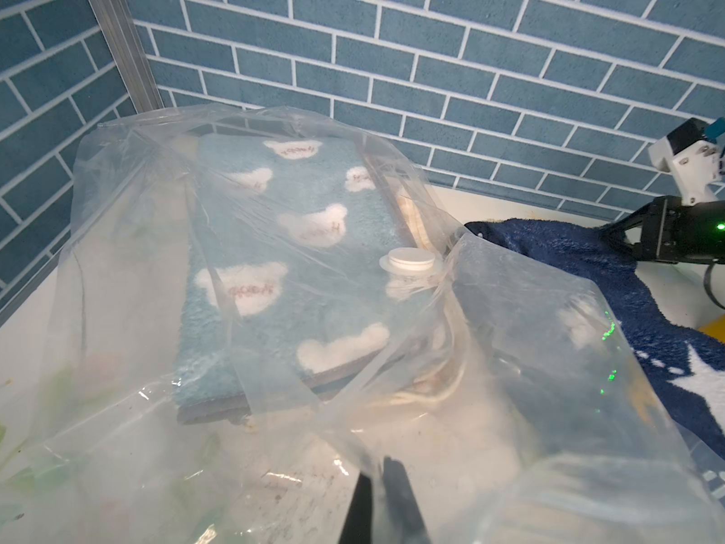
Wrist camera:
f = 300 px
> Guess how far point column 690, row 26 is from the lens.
~38.6cm
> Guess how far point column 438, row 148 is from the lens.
~54.4cm
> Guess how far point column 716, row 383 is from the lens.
~27.4cm
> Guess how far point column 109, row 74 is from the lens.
~49.0cm
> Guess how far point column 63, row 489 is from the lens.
~24.7cm
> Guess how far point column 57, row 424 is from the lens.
~27.5cm
